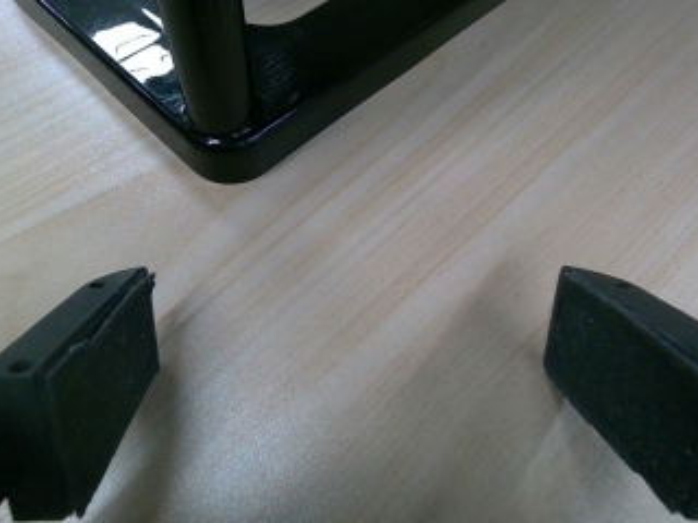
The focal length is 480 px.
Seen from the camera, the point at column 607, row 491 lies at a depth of 4in.
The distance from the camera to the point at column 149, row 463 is 3in.
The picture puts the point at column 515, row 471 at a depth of 4in.
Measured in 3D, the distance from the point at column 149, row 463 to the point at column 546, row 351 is 3in.
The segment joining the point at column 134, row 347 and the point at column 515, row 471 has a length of 3in.
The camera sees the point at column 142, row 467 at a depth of 3in.
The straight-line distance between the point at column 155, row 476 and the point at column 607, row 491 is 3in.
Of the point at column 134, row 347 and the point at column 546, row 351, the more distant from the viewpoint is the point at column 546, row 351.
